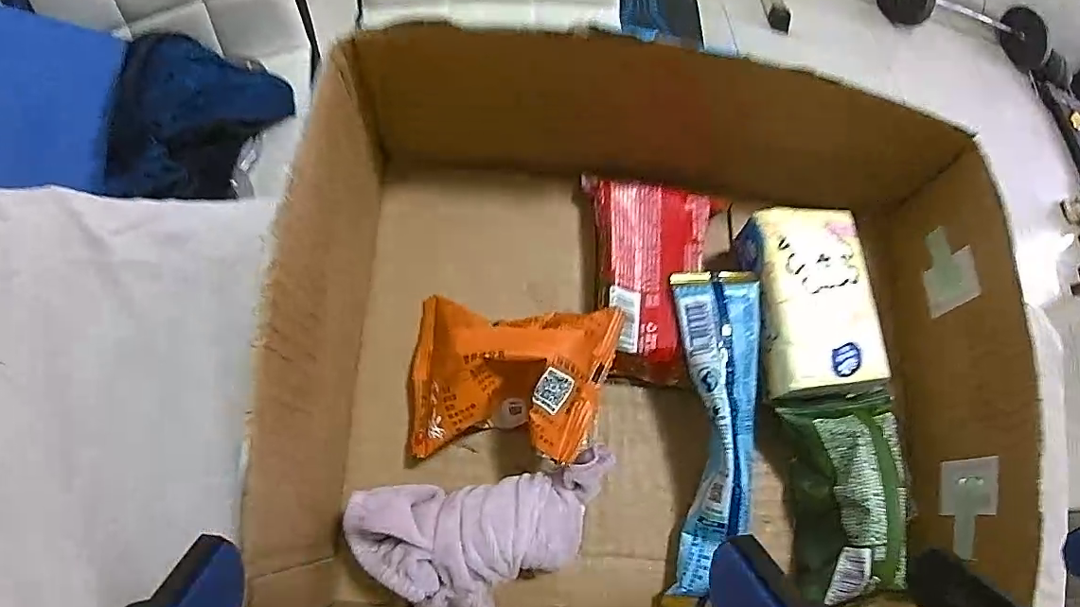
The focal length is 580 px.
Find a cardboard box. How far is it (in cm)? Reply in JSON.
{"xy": [450, 147], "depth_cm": 27.9}
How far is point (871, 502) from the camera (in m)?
0.202
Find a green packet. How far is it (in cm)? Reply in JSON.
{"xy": [849, 496], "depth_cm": 21.1}
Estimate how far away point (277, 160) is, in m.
0.627
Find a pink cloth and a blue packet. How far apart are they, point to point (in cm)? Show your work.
Pink cloth: at (439, 547), depth ≈ 20.9 cm
Blue packet: at (713, 304), depth ≈ 23.7 cm
Offset across the image ≈ 15.1 cm
Depth offset = 23.7 − 20.9 = 2.8 cm
Distance = √(offset across the image² + depth offset²) = √(15.1² + 2.8²) = 15.4 cm
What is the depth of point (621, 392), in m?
0.265
